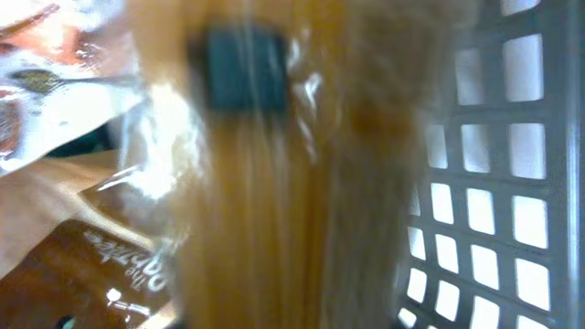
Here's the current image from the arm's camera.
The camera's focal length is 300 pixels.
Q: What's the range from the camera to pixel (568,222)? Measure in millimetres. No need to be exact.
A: 132 mm
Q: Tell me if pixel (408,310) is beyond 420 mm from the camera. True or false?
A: false
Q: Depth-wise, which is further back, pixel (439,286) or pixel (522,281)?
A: pixel (439,286)
